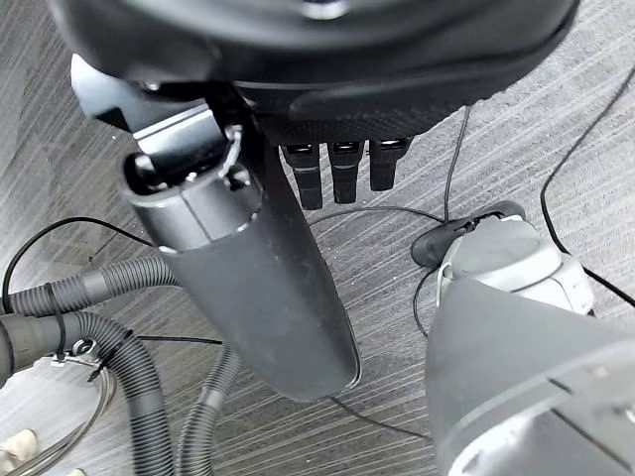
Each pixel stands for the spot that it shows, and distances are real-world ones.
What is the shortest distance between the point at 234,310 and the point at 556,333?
0.525 ft

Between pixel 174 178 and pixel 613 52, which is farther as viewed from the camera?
pixel 613 52

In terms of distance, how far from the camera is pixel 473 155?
1.868ft

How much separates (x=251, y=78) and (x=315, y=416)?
2.791 ft

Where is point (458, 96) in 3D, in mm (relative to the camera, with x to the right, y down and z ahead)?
(27, -29, 57)

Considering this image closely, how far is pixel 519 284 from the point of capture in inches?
9.97

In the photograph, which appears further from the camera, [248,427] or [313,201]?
[248,427]

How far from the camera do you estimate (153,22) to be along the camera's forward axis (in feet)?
0.124

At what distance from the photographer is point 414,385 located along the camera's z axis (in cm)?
65.6

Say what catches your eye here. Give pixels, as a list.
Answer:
- grey floor (556, 110)

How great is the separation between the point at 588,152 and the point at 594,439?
1.924 feet

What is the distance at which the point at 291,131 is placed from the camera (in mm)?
74

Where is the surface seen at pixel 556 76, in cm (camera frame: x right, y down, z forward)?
(41.6, -29.5, 51.6)

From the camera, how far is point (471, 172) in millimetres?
572

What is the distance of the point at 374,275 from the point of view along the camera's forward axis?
26.22 inches

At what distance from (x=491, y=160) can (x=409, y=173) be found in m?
0.147

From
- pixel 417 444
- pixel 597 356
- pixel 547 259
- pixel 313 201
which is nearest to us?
pixel 597 356

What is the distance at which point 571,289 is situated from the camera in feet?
0.802
